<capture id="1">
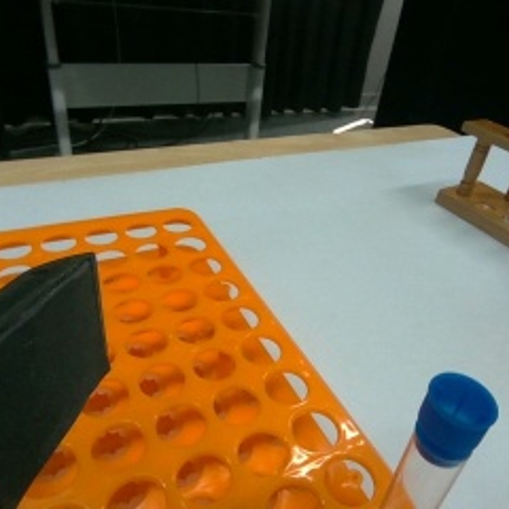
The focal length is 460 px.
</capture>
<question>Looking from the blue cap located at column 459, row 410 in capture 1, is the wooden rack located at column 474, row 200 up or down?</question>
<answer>up</answer>
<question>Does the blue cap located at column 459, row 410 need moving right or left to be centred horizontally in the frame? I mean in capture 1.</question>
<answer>left</answer>
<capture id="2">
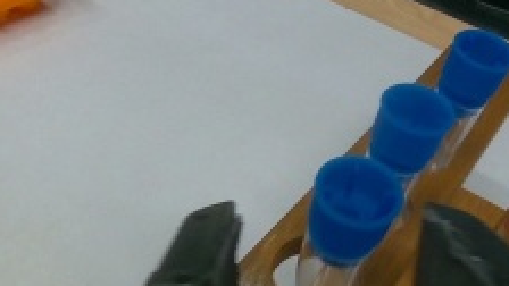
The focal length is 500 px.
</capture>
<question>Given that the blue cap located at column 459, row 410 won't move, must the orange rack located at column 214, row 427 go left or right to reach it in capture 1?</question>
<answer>right</answer>
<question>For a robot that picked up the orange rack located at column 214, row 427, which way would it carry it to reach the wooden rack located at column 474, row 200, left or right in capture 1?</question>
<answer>right</answer>
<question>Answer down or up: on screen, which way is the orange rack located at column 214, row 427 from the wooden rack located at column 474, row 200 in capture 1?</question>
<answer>down</answer>
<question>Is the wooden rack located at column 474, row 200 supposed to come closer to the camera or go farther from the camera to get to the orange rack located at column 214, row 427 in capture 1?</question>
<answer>closer</answer>
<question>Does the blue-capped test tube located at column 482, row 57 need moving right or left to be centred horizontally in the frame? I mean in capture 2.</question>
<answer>left</answer>
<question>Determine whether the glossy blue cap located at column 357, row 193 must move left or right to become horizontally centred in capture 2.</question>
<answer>left</answer>
